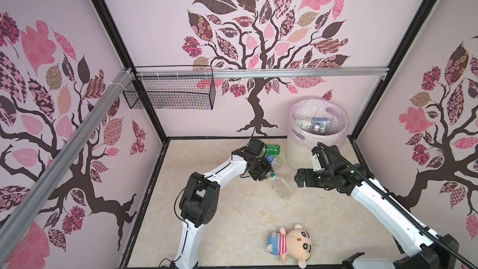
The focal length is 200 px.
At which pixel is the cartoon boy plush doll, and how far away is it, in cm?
(296, 244), 76.3 cm
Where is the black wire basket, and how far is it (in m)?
(190, 87), 0.967 m
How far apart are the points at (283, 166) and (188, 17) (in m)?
0.789
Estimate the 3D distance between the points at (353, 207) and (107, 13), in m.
1.293
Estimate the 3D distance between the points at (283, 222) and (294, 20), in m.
0.848
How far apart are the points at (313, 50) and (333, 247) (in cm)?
85.4
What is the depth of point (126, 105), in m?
0.856
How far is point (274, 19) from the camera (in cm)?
79.1
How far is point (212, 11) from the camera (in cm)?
76.7
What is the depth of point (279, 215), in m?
0.919
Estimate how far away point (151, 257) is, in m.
0.801
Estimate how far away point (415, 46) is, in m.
0.830
